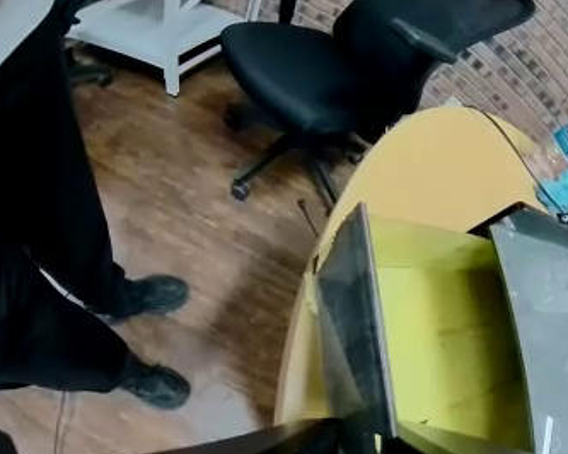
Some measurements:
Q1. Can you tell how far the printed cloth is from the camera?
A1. I can't tell, because I don't see any printed cloth.

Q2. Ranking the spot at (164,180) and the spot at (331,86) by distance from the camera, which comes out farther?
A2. the spot at (164,180)

